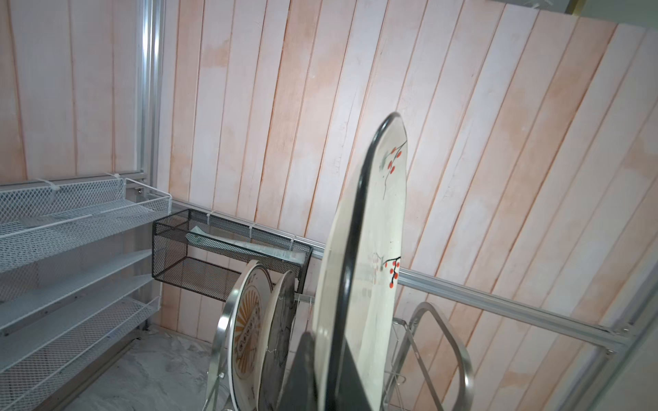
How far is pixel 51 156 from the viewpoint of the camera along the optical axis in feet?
1.36

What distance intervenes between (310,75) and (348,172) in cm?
22.3

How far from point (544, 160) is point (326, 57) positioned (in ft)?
1.71

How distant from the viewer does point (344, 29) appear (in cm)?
49.6

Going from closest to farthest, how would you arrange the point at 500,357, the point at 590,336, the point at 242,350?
1. the point at 242,350
2. the point at 590,336
3. the point at 500,357

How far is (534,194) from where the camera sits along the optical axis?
0.52m

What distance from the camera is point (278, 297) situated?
290mm

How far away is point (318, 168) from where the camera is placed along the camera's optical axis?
570 mm

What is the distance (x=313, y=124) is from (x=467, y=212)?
16.33 inches

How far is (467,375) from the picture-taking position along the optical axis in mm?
295

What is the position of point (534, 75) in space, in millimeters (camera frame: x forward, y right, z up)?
(470, 433, 260)

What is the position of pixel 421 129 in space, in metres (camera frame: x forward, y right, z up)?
(0.521, 0.224, 0.174)

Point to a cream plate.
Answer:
[367,249]

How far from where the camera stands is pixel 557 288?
548 mm

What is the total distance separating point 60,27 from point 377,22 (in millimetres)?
570

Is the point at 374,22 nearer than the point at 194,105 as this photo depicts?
Yes

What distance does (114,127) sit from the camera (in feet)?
1.66

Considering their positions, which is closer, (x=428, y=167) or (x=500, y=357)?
(x=428, y=167)
